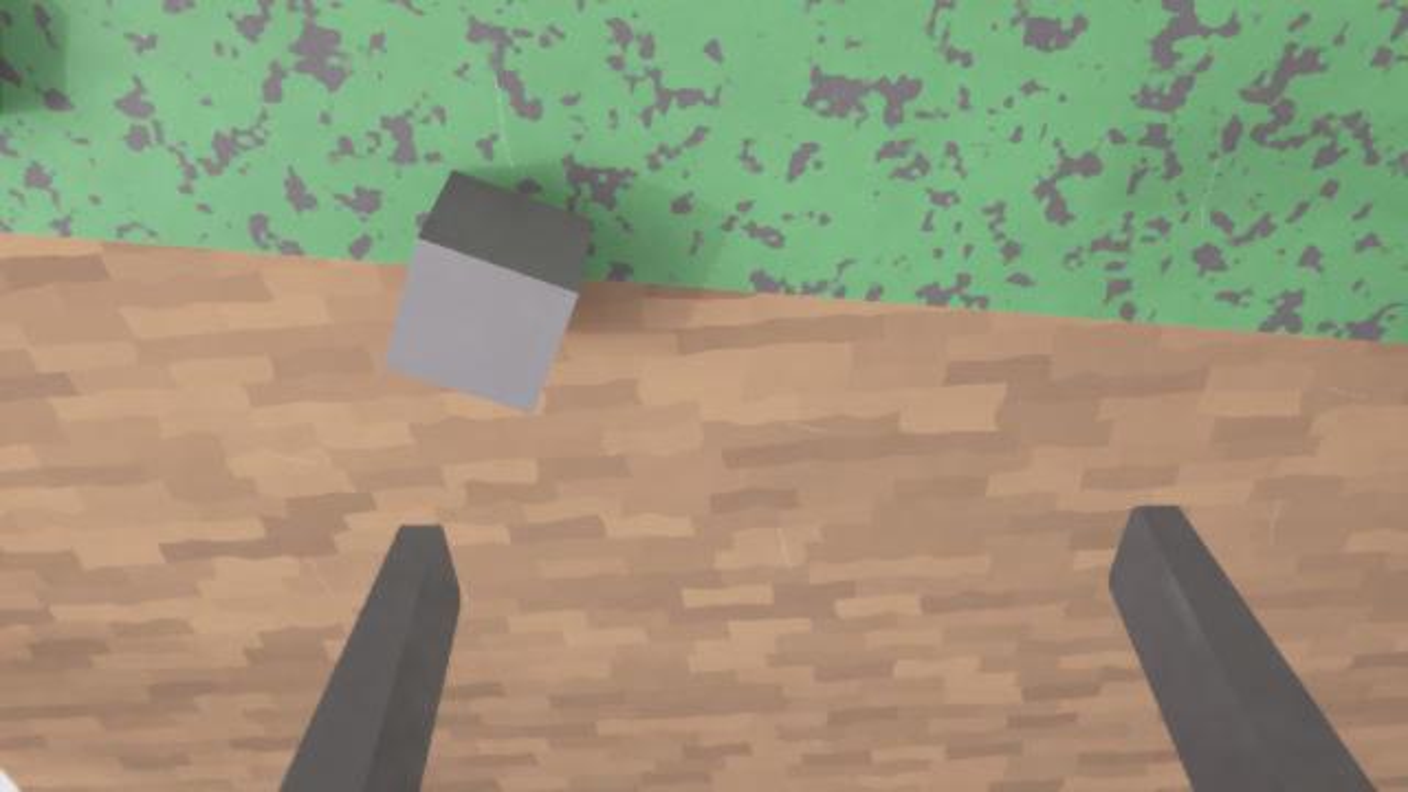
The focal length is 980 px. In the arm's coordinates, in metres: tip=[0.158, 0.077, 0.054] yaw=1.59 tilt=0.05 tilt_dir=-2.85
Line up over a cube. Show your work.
Cube: pixel (489, 293)
Spot straight below the gripper: (753, 191)
Gap right in the picture ≈ -0.060 m
Gap up in the picture ≈ -0.006 m
Picture right, in the arm's axes = (cos(yaw), sin(yaw)) = (cos(1.59), sin(1.59)) = (-0.019, 1.000)
Picture up, in the arm's axes = (-sin(yaw), cos(yaw)) = (-1.000, -0.019)
Move = gap right · picture right + gap up · picture up = -0.060 · (-0.019, 1.000) + (-0.006) · (-1.000, -0.019) = (0.007, -0.060) m
Target = tip + move = (0.158, 0.077) + (0.007, -0.060) = (0.165, 0.017) m
Length of the move = √(0.007² + (-0.060)²) = 0.060 m
Already lined up (within 0.02 m)? 0.060 ≥ 0.02, so no
